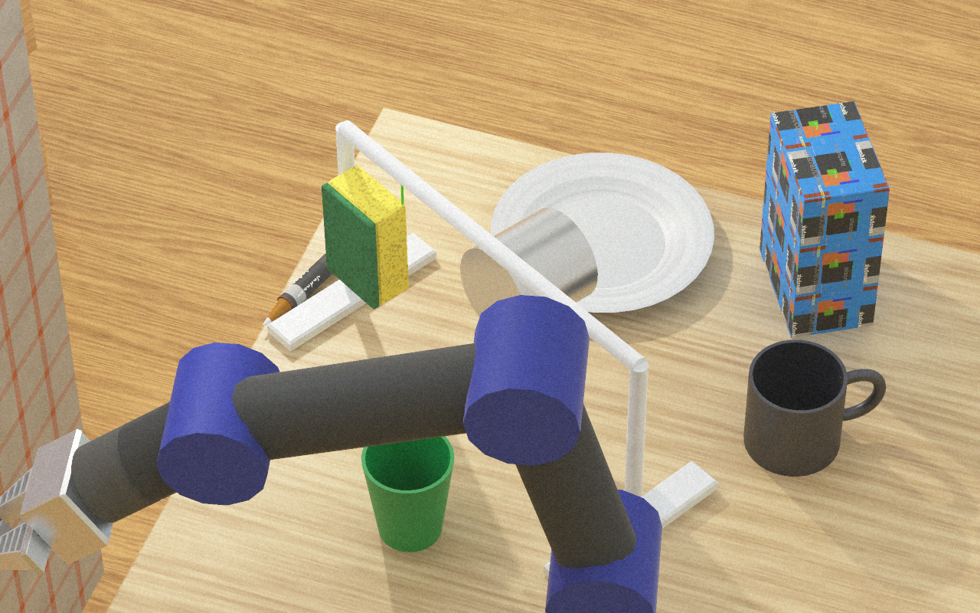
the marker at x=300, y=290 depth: 2.7 metres.
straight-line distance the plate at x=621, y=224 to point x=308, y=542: 0.4 metres.
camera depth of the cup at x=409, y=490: 2.5 metres.
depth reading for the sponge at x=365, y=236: 2.5 metres.
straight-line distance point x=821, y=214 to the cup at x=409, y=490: 0.4 metres.
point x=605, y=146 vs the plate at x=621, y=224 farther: Point x=605, y=146.
